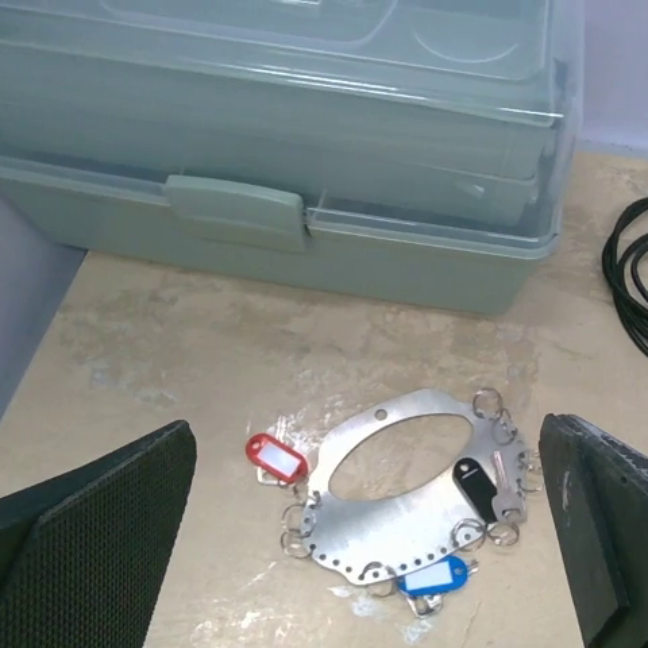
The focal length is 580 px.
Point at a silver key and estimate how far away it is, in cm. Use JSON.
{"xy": [506, 502], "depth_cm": 41.0}
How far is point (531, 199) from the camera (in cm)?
35.7
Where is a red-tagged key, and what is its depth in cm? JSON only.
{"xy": [273, 455], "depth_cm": 41.9}
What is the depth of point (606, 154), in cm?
58.8
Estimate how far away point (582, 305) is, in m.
0.497
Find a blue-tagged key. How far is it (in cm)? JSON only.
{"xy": [435, 579], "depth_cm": 38.3}
